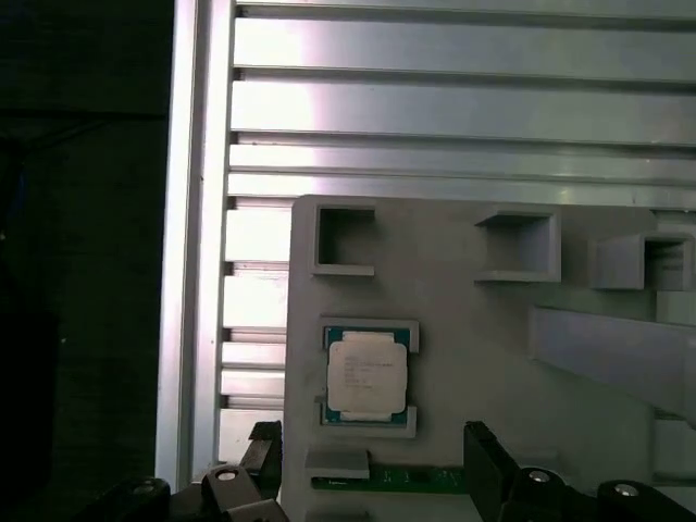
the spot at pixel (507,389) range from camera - 25 cm.
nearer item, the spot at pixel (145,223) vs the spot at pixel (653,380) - The spot at pixel (653,380).
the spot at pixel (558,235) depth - 21 cm.
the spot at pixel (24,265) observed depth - 109 cm.
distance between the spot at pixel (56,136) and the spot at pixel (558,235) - 122 cm.
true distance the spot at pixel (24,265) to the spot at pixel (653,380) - 132 cm.
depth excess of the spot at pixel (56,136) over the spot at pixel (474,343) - 81 cm.
